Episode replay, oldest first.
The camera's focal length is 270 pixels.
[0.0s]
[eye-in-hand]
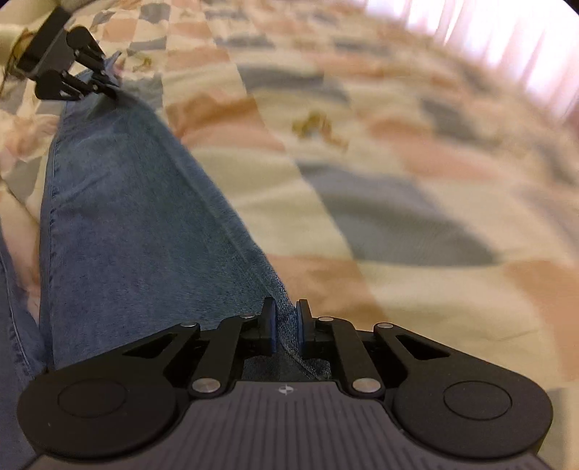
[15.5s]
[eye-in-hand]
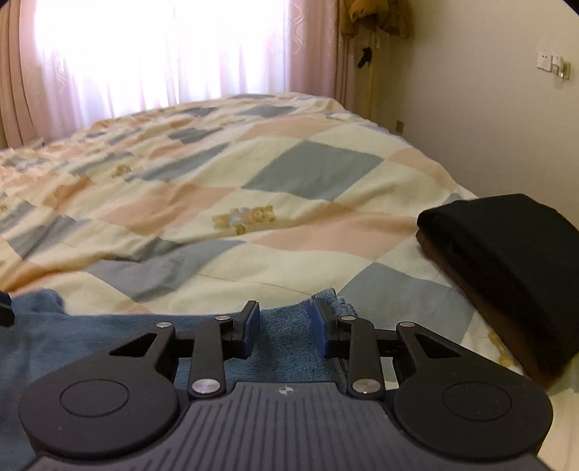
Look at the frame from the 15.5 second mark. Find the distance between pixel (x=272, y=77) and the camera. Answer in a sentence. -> The camera's distance to pixel (x=272, y=77) comes out to 150.4 centimetres.
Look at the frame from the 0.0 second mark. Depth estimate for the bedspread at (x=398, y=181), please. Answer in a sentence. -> Seen from the camera, the bedspread at (x=398, y=181) lies at a depth of 25.5 centimetres.
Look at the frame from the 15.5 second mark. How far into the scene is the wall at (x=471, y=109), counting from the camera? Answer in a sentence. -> The camera sees the wall at (x=471, y=109) at a depth of 103.5 centimetres.
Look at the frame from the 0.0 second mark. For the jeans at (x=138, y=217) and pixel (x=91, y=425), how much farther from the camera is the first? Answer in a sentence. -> The depth offset of the jeans at (x=138, y=217) relative to pixel (x=91, y=425) is 19.0 centimetres.
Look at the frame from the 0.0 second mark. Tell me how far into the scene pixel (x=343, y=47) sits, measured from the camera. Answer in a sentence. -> Pixel (x=343, y=47) appears at a camera distance of 43.0 centimetres.
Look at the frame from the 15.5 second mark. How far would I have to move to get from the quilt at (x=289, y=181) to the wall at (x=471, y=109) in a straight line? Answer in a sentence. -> The direct distance between the quilt at (x=289, y=181) and the wall at (x=471, y=109) works out to 131.0 centimetres.
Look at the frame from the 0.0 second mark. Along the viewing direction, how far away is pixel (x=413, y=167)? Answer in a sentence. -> From where the picture was taken, pixel (x=413, y=167) is about 27.1 centimetres away.
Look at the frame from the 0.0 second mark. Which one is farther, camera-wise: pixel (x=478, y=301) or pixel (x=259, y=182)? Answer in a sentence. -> Given pixel (x=478, y=301) and pixel (x=259, y=182), the farther one from the lens is pixel (x=259, y=182).
